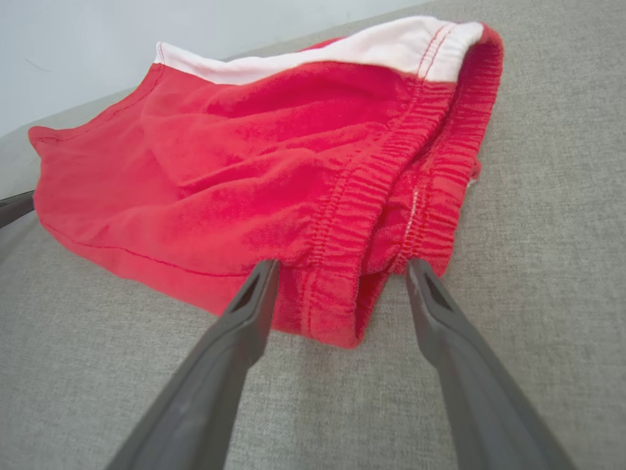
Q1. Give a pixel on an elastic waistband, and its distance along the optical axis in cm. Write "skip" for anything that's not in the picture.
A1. (353,221), 10.6 centimetres

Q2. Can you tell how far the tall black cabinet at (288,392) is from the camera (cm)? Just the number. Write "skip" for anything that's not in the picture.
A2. skip

